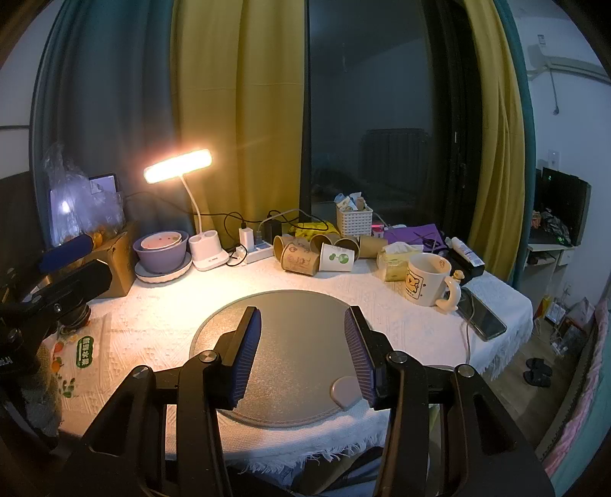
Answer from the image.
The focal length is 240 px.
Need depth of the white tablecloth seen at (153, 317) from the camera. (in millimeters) 402 mm
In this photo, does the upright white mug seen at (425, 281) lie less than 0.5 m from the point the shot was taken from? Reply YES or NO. YES
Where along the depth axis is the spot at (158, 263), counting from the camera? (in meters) 0.520 m
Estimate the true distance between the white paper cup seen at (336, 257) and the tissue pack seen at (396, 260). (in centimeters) 14.6 cm
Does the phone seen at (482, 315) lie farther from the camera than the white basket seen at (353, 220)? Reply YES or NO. NO
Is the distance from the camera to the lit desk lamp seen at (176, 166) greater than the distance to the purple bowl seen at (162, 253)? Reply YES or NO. NO
